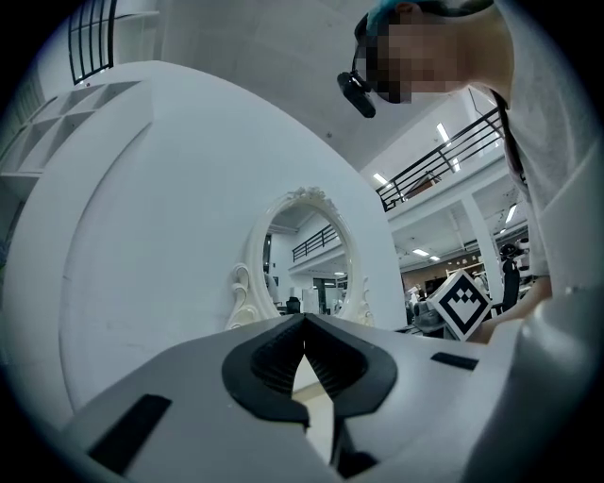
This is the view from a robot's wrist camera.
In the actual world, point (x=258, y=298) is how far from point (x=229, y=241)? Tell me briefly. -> approx 223 mm
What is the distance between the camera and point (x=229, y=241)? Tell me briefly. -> 473 mm.
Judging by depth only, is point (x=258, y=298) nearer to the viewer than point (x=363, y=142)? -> Yes
